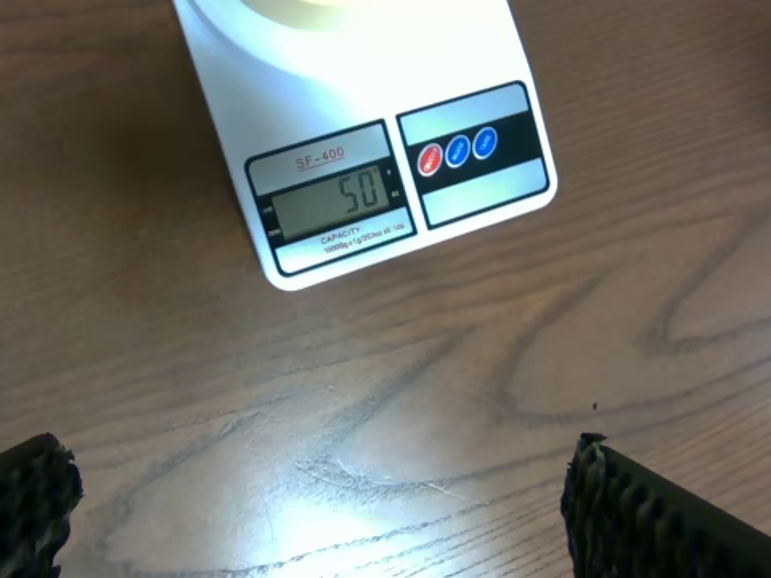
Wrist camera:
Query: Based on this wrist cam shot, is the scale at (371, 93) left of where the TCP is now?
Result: no
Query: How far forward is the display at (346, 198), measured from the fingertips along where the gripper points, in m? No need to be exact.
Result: 0.16m in the pointing direction.
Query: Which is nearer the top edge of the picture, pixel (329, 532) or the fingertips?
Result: The fingertips are closer to the top edge than pixel (329, 532).
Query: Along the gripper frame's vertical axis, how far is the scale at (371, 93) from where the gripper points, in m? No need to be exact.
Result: Move the gripper 0.05m up.
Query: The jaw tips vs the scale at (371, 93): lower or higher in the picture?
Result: In the picture, the jaw tips appear lower than the scale at (371, 93).
